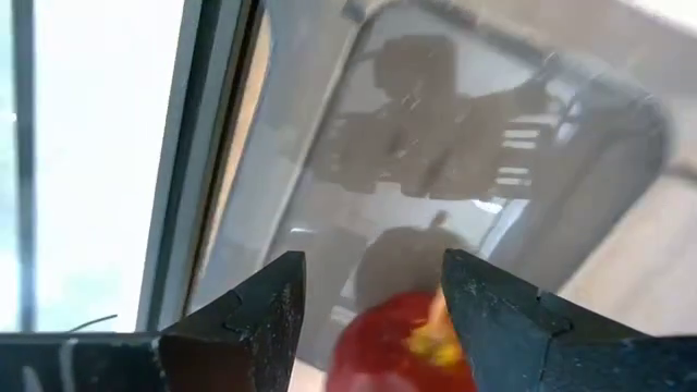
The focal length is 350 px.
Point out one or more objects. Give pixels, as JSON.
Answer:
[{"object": "apple", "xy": [403, 338]}]

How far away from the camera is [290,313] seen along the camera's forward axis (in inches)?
3.30

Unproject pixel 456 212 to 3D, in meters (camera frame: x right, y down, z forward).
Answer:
(0.048, 0.006, 0.150)

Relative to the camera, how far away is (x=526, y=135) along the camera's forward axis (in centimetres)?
13.3

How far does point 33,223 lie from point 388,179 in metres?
0.209

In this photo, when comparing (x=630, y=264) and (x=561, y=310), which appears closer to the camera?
(x=561, y=310)

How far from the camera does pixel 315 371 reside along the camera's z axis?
0.201 meters

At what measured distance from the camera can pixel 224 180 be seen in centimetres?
16.2

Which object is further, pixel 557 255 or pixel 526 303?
pixel 557 255

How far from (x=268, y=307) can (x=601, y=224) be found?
13.9 centimetres

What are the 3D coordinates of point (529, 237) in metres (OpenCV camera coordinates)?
(0.078, 0.017, 0.147)

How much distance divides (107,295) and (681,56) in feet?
0.962

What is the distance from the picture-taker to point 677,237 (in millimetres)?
137

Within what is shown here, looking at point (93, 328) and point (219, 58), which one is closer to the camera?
point (219, 58)

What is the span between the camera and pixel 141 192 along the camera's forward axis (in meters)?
0.178

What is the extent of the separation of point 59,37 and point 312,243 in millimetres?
149

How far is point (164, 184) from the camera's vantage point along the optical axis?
0.165 metres

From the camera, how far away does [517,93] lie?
0.128 m
